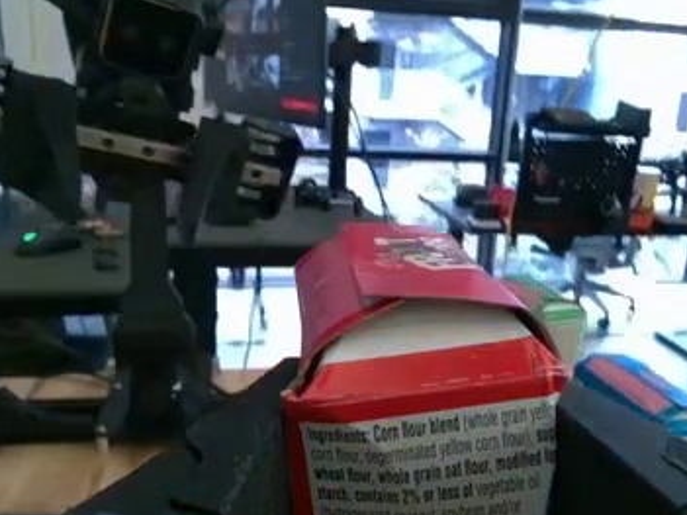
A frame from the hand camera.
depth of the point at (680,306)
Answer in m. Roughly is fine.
3.7
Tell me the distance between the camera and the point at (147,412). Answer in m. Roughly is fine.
0.7
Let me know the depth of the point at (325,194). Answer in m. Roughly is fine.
1.4
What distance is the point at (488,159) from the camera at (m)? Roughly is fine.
3.9
